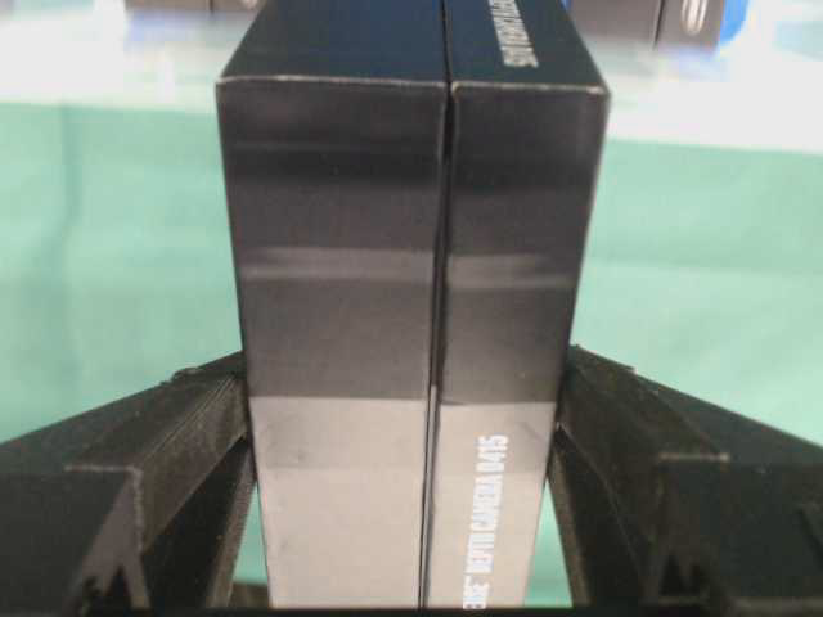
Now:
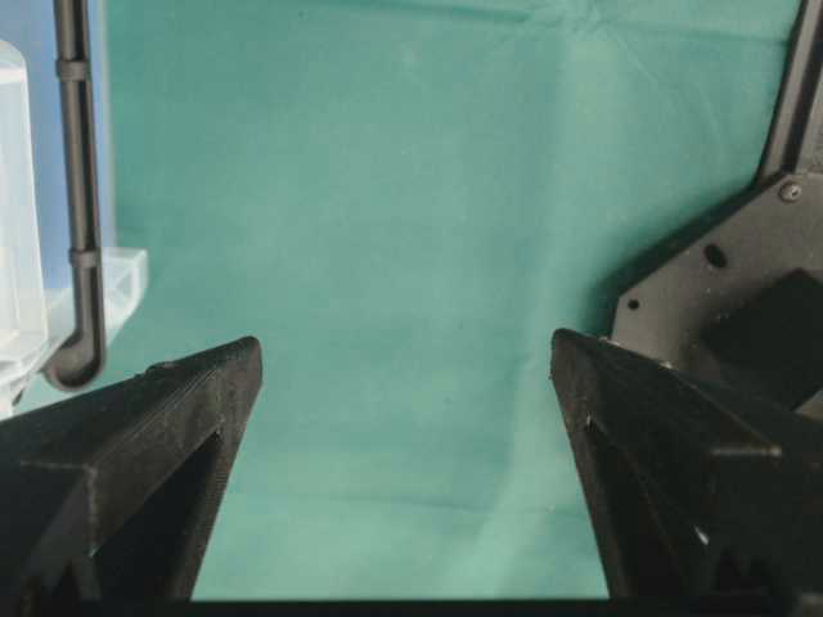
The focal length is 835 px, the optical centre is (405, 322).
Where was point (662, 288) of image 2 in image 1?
out of view
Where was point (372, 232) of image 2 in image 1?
out of view
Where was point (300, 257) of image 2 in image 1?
out of view
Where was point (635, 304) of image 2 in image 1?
out of view
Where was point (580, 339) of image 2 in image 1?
on the gripper
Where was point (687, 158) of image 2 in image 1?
out of view
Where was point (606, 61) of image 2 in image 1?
out of view
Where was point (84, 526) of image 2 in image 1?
on the gripper
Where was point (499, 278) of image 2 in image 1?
out of view
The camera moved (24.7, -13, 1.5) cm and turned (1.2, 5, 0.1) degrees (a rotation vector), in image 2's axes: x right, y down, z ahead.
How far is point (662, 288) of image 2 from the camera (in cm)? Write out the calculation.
In image 1: out of view, so can't triangulate
Depth by eye ≈ 36.2 cm
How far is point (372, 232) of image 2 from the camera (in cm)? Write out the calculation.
In image 1: out of view, so can't triangulate
Depth by eye ≈ 36.5 cm
